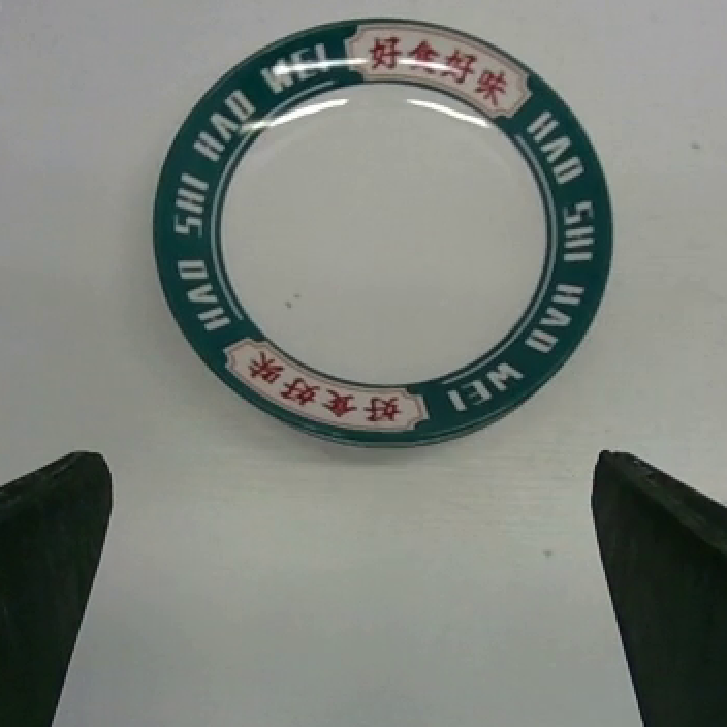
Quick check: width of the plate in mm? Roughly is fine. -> 206 mm
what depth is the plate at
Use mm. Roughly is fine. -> 386 mm
